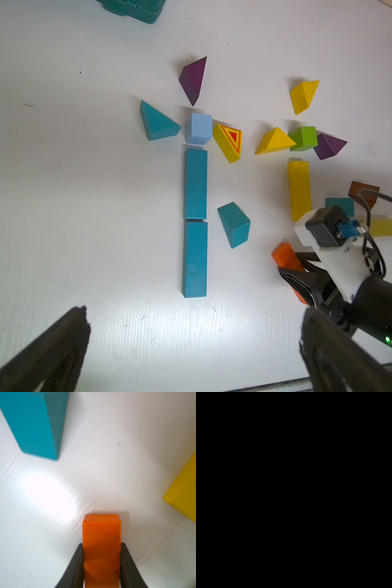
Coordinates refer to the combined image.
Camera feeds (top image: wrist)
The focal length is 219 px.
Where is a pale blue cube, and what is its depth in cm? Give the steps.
Position in the image: (198, 129)
Opposite edges: (185, 129), (212, 129)
Size in pixels = 212 - 185 = 27 px
Actual size: about 3.5 cm
Distance = focal length * actual size / size in pixels = 219 * 3.5 / 27 = 28.4 cm
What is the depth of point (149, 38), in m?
0.309
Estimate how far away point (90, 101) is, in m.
0.276
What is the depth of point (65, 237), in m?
0.252
